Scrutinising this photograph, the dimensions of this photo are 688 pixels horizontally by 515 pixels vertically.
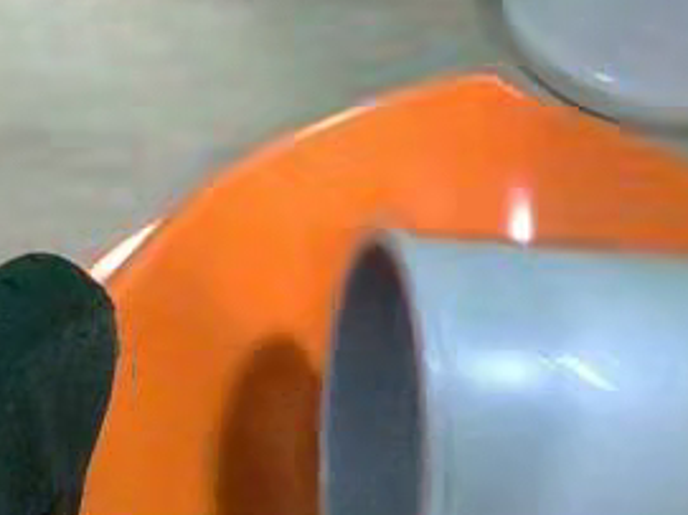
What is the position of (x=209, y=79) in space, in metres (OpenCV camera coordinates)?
(-0.045, -0.060, 0.343)

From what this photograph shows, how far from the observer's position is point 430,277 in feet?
0.56

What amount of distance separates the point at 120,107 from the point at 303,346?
0.443 feet

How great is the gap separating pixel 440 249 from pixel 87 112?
0.18 m

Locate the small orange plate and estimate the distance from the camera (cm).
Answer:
(229,384), 21.0 cm

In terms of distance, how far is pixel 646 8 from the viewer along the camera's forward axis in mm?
335

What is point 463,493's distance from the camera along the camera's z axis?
14.9 centimetres

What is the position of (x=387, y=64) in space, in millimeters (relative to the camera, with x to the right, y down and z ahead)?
(16, -69, 366)

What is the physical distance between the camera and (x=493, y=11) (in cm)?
40.0

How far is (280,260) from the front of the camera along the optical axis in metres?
0.22

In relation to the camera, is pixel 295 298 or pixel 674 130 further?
pixel 674 130

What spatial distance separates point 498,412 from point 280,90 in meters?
0.21

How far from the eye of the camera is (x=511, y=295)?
0.565 ft

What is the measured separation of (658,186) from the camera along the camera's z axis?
249 millimetres

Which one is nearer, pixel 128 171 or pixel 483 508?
pixel 483 508

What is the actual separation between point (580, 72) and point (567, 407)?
225mm

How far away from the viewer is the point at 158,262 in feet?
0.66
